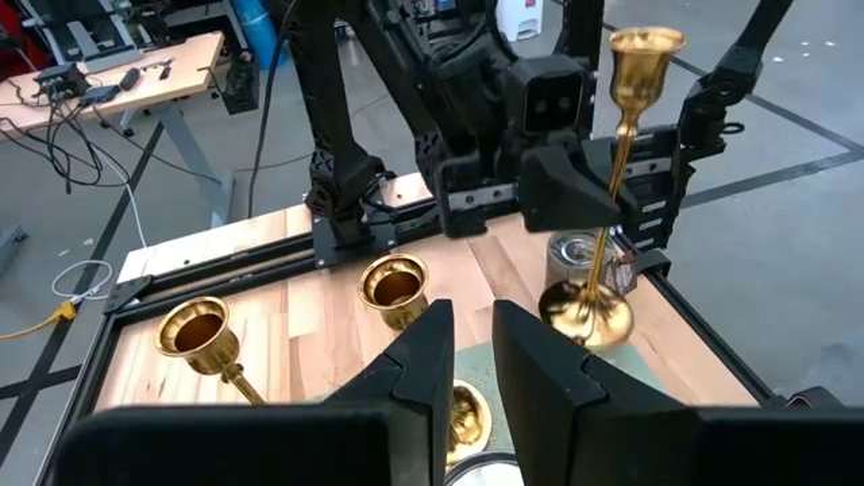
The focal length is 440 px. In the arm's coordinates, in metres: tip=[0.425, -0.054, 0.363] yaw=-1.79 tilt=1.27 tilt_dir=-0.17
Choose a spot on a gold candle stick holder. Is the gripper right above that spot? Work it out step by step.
Gold candle stick holder: pixel (196, 338)
Spot straight below the gripper: below the image
Error right in the image ≈ -0.132 m
Error up in the image ≈ 0.061 m
Image right, in the arm's axes = (cos(yaw), sin(yaw)) = (cos(-1.79), sin(-1.79)) = (-0.217, -0.976)
Image up, in the arm's axes = (-sin(yaw), cos(yaw)) = (0.976, -0.217)
Move = error right × image right + error up × image up = -0.132 × (-0.217, -0.976) + 0.061 × (0.976, -0.217) = (0.088, 0.116) m
Target = tip + move = (0.425, -0.054) + (0.088, 0.116) = (0.513, 0.062) m
Length of the move = √(0.088² + 0.116²) = 0.146 m
Lined up (within 0.02 m)? 0.146 ≥ 0.02, so no
